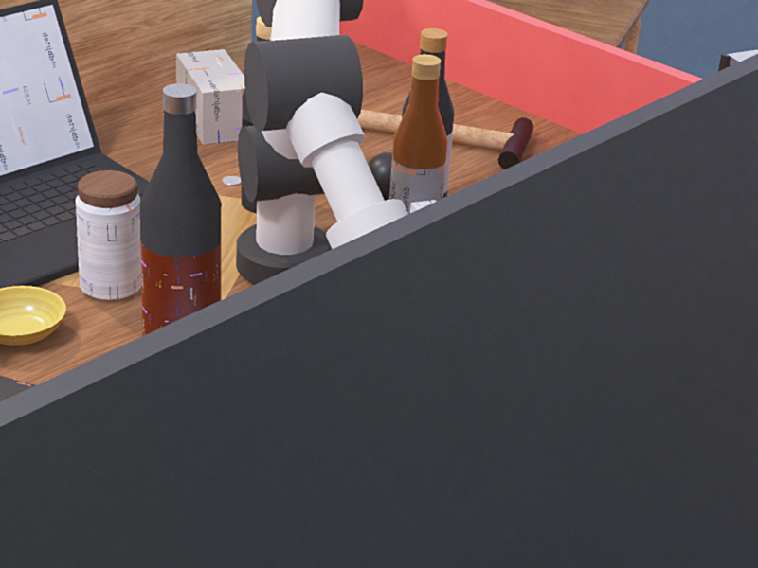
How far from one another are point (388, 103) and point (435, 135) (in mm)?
452

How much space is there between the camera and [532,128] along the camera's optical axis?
2.07 meters

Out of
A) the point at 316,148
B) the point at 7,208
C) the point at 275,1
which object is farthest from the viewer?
the point at 7,208

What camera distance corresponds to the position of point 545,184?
1.22 m

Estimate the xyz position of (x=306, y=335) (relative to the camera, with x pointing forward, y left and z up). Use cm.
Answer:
(106.9, 4.9, -3.5)

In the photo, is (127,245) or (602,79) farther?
(602,79)

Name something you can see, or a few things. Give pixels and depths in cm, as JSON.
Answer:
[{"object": "box", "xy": [213, 93], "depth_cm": 198.5}, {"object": "bottle", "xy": [179, 222], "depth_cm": 144.4}]

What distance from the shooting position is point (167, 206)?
1443 mm

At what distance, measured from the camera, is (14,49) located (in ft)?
6.16

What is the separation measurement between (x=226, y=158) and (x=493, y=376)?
0.80m

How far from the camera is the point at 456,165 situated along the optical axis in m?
2.00

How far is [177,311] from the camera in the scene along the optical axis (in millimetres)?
1492

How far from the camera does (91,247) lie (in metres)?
1.64

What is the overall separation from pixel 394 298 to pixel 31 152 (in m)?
0.89

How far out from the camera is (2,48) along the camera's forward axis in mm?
1869

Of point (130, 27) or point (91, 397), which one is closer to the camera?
point (91, 397)

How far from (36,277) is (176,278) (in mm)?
276

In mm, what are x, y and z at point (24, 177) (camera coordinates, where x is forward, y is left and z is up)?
(1883, 423, 127)
